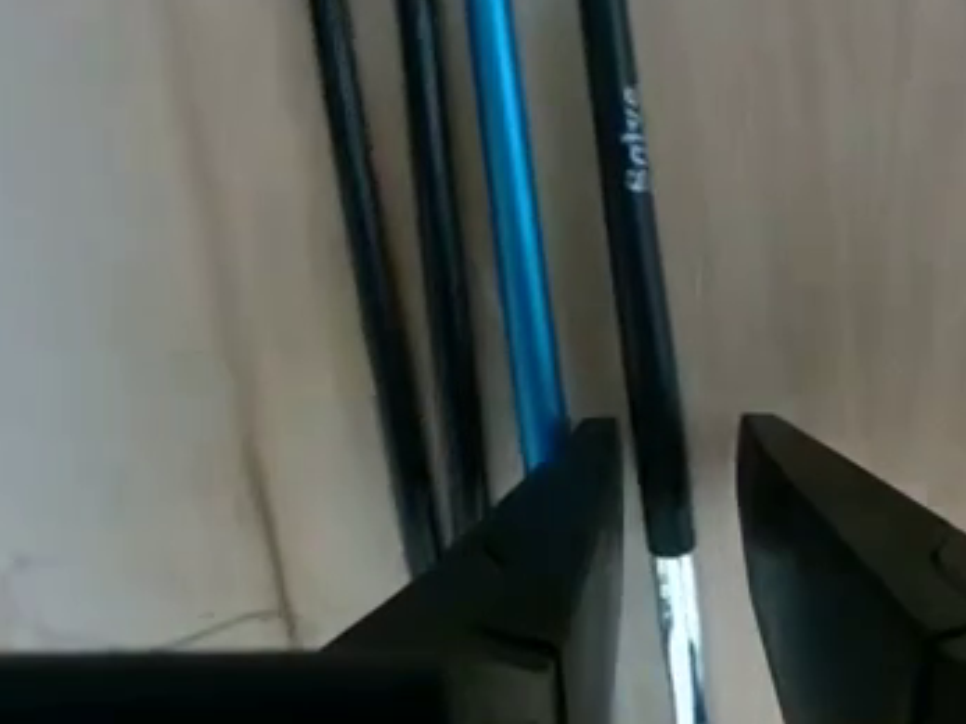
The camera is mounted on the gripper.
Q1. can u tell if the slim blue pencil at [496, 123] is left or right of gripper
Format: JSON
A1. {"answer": "left"}

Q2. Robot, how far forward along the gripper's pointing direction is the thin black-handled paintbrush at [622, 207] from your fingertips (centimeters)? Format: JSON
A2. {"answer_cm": 0.6}

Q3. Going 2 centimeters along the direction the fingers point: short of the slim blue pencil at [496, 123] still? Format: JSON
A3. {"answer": false}

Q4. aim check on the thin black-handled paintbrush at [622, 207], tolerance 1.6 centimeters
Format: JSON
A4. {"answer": false}

